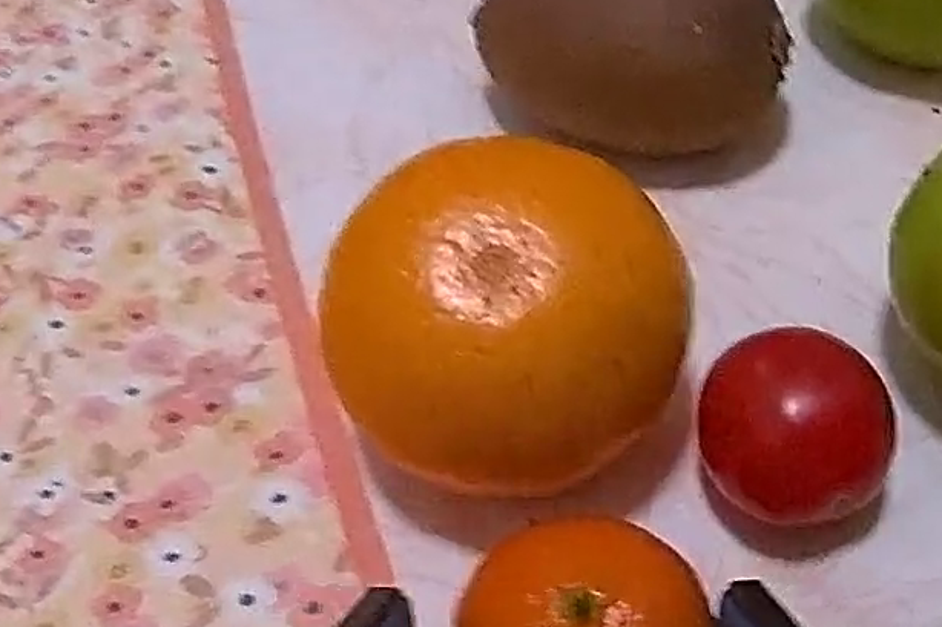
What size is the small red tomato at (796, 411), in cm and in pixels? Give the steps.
Real size ≈ 3.1 cm
Edge pixels: (796, 327), (796, 525)
Apparent size = 525 − 327 = 198 px
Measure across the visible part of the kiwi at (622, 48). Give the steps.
Real size ≈ 6.3 cm
Edge pixels: (479, 48), (790, 48)
Apparent size = 790 − 479 = 311 px
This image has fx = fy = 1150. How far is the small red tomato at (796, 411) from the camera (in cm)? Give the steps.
Depth = focal length × real size / apparent size = 1150 × 3.1 / 198 = 18.0 cm
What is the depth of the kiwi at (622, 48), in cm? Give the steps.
Depth = focal length × real size / apparent size = 1150 × 6.3 / 311 = 23.3 cm
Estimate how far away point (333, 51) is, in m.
0.26
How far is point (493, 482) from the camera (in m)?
0.17
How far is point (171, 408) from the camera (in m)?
0.20
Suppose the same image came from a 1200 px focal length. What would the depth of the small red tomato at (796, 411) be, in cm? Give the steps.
Depth = focal length × real size / apparent size = 1200 × 3.1 / 198 = 18.8 cm
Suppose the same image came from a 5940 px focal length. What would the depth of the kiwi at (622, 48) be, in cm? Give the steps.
Depth = focal length × real size / apparent size = 5940 × 6.3 / 311 = 120.3 cm
